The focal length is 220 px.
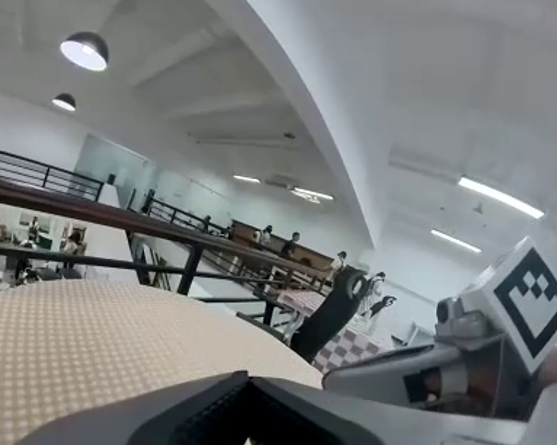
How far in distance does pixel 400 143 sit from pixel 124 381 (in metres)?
4.969

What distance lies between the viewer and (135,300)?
1.953 feet

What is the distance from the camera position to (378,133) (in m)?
3.620

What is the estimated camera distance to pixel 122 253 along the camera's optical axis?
146.53 inches

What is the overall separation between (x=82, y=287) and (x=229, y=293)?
4.323 meters

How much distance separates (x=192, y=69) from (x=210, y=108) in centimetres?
139.0

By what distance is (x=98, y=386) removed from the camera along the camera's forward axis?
9.23 inches

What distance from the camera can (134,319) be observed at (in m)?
0.493

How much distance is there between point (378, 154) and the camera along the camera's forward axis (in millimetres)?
4002

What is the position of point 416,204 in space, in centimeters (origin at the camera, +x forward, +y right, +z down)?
(570.9, 375.9, -60.1)

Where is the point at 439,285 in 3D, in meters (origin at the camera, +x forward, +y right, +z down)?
(5.778, 4.904, 1.670)

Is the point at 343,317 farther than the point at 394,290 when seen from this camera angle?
No

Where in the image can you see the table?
(45, 351)

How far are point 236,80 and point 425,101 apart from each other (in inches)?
131.26

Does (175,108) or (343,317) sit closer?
(343,317)

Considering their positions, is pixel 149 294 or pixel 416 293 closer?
pixel 149 294

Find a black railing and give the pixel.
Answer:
[5,172]

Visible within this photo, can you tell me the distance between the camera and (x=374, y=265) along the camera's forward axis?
21.365 ft

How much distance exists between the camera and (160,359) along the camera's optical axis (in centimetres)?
38.9
